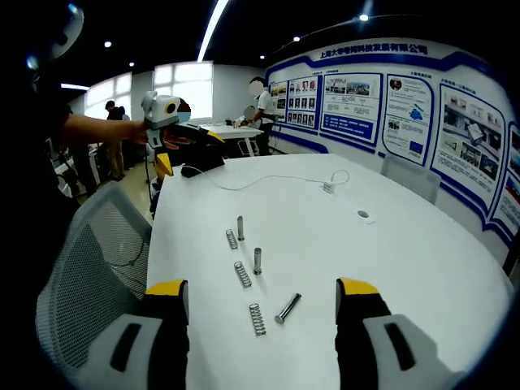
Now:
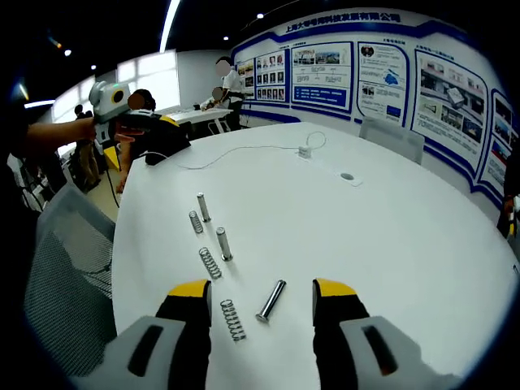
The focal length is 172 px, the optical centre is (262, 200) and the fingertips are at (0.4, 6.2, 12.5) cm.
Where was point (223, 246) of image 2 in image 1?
[257, 263]
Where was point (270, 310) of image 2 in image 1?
[286, 314]
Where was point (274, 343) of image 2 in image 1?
[288, 341]
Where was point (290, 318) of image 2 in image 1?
[302, 322]
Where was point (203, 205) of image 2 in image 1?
[241, 226]
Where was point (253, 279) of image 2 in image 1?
[276, 290]
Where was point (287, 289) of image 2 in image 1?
[301, 300]
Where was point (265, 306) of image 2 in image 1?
[283, 311]
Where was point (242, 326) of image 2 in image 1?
[264, 324]
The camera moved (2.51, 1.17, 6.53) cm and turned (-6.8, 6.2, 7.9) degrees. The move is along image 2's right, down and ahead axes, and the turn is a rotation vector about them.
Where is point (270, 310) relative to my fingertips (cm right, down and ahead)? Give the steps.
Match in image 1: (286, 314)
Lens distortion: too large to triangulate
Depth by eye ≈ 16.9 cm
Right of the camera ≈ 0.8 cm
Down from the camera ≈ 12.7 cm
Offset = (right, down, depth) − fingertips = (0.8, 12.7, 16.9) − (0.4, 6.2, 12.5) = (0.4, 6.5, 4.4) cm
Is that point where the fingertips would close? no
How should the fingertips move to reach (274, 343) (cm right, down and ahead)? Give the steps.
Match in image 1: (288, 341)
Lens distortion: too large to triangulate
Depth by eye ≈ 13.9 cm
Right of the camera ≈ 1.2 cm
Down from the camera ≈ 15.5 cm
Offset = (right, down, depth) − fingertips = (1.2, 15.5, 13.9) − (0.4, 6.2, 12.5) = (0.8, 9.3, 1.4) cm
Is that point where the fingertips would close? no
